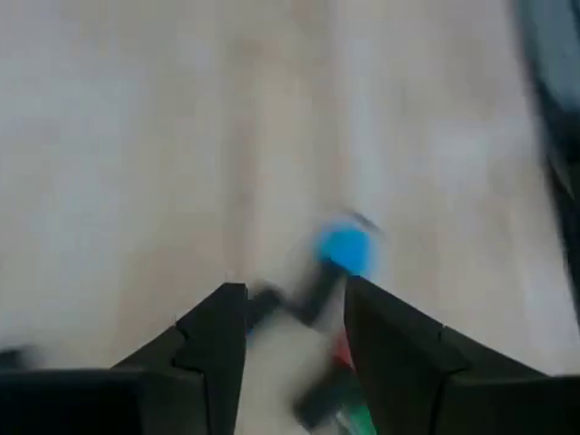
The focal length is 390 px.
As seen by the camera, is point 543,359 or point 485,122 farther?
point 485,122

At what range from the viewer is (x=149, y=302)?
169mm

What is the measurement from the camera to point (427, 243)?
24.0cm

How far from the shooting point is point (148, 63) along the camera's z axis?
197 mm

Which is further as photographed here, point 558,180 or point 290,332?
point 558,180

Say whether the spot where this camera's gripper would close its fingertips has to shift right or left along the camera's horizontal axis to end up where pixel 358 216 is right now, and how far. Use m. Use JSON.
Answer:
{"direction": "right", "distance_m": 0.037}

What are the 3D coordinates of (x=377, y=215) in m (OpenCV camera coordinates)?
(0.050, -0.001, 0.231)

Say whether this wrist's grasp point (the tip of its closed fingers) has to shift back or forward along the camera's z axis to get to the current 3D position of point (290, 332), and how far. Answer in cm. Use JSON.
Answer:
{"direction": "forward", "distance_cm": 8.2}

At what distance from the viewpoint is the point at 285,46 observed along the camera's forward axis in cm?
23.5

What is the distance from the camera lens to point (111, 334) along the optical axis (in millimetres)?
159

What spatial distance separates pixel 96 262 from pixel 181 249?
3.8cm

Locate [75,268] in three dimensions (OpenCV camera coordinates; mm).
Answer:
(-92, 22, 160)

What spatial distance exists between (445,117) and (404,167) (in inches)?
2.22

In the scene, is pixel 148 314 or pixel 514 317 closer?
pixel 148 314

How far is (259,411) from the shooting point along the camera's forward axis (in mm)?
176

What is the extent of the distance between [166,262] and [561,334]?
0.834 ft

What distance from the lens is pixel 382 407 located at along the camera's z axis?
0.08 m

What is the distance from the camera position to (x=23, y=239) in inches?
6.07

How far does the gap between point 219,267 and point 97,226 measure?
0.192ft

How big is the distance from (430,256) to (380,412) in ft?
0.55

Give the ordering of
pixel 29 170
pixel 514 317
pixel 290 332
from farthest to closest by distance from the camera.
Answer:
pixel 514 317, pixel 290 332, pixel 29 170

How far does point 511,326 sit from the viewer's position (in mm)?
250

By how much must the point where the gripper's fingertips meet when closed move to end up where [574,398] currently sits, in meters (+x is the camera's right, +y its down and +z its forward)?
(0.026, -0.003, -0.070)

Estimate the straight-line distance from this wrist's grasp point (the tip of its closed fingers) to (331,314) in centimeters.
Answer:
9.8

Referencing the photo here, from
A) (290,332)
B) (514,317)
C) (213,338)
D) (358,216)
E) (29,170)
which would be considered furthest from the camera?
(514,317)

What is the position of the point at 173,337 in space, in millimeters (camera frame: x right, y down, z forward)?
(-21, 21, 68)
